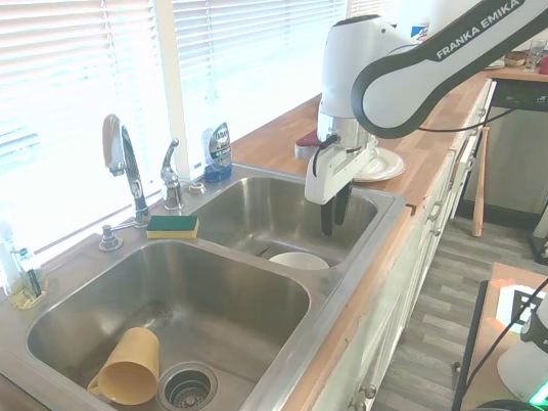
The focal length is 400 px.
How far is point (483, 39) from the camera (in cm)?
43.3
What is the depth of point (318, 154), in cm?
60.5
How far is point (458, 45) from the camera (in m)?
0.442
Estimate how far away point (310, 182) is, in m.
0.633
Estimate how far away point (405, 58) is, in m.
0.470
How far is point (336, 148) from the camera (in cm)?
63.7
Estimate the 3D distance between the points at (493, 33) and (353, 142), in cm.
23.4
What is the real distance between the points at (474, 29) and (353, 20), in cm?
17.5
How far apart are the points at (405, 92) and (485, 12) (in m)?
0.104
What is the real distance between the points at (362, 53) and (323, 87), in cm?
7.4
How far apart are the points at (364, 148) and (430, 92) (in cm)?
25.6
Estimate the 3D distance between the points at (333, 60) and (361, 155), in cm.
19.4
